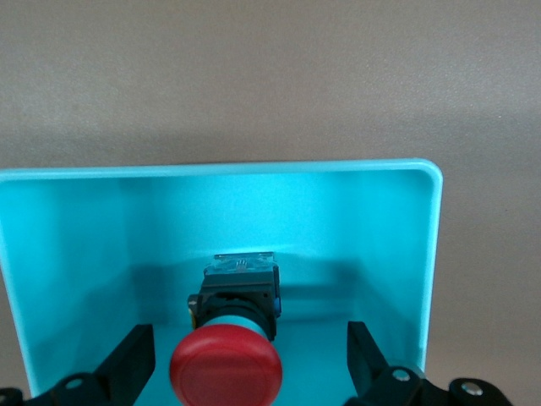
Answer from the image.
the cyan tray @ column 219, row 168 distance from viewpoint (inches):
4
camera depth of the red button @ column 226, row 369 (inches):
4
estimated 3D distance, the surface at column 329, row 346 to the red button @ column 226, row 369 (inches):
3
est. distance the surface at column 103, row 262 to the surface at column 417, row 140 (inches):
7
